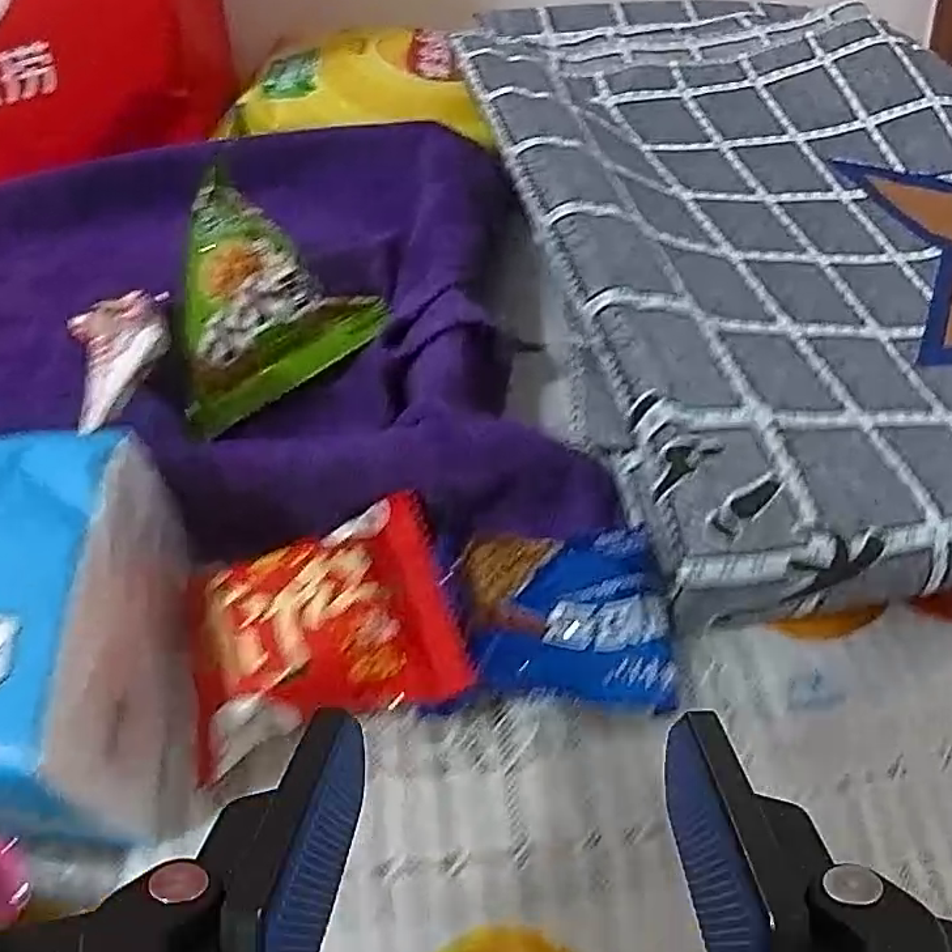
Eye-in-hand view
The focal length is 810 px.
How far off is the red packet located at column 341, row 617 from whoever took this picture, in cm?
17.6 cm

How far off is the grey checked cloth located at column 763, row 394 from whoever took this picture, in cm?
21.0 cm

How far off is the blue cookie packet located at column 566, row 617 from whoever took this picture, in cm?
18.6 cm

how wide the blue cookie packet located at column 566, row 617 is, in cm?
4.9 cm

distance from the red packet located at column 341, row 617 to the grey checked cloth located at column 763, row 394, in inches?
4.9 in

